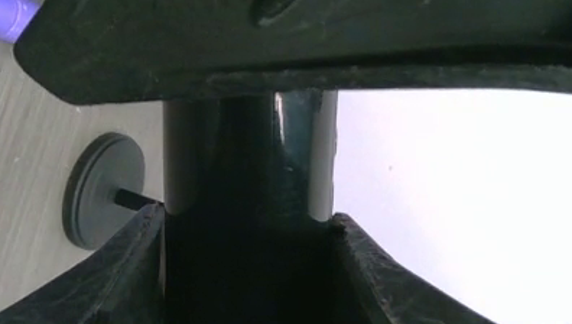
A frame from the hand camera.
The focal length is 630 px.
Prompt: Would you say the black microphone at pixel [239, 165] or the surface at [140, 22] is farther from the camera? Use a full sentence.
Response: Of the black microphone at pixel [239, 165] and the surface at [140, 22], the one with the larger depth is the black microphone at pixel [239, 165].

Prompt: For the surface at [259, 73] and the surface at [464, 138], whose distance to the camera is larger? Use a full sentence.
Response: Given the surface at [259, 73] and the surface at [464, 138], the farther one from the lens is the surface at [464, 138].

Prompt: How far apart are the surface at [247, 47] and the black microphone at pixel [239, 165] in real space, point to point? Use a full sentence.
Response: The distance separating the surface at [247, 47] and the black microphone at pixel [239, 165] is roughly 2.7 cm.

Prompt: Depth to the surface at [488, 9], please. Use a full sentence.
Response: In this image, the depth of the surface at [488, 9] is roughly 8.5 cm.

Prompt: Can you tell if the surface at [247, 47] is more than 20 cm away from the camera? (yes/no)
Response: no

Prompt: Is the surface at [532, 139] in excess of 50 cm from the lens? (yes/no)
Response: yes

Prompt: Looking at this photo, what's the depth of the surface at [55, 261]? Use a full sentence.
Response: The surface at [55, 261] has a depth from the camera of 54.8 cm.

